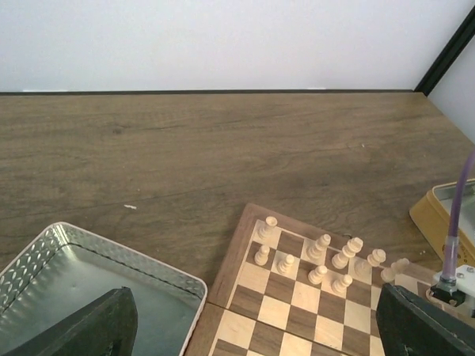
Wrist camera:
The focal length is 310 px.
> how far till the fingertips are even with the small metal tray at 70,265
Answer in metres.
Around 0.194 metres forward.
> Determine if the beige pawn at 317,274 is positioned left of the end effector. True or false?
False
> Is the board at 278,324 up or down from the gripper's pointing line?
In the gripper's own frame, pointing straight at the board at 278,324 requires the gripper to move down.
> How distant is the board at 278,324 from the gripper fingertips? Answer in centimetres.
The gap is 24.5 centimetres.
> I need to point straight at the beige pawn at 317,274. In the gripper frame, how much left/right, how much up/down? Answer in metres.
The alignment correction needed for the beige pawn at 317,274 in the gripper's frame is 0.067 metres right and 0.157 metres down.
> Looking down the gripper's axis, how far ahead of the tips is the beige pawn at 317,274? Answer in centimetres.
Estimated 20.3 centimetres.
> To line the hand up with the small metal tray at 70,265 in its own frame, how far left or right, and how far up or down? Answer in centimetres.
Move the gripper 19.9 centimetres left and 13.7 centimetres down.
